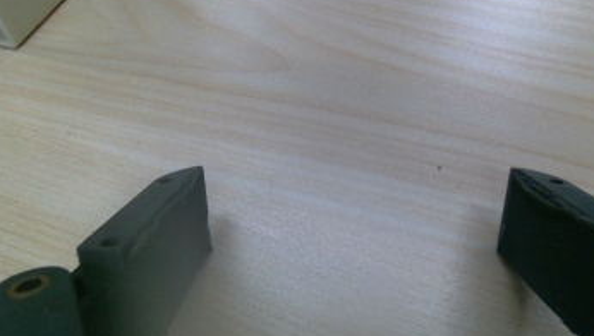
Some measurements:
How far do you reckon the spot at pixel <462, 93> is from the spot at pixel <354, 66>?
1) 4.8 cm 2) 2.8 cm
1
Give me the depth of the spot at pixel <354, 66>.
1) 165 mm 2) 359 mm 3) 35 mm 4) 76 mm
1
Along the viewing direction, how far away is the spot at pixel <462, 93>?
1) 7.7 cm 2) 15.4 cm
2
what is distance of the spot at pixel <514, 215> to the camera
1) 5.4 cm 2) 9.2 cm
2
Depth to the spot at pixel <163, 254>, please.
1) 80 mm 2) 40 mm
1
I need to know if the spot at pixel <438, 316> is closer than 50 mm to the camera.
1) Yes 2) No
2
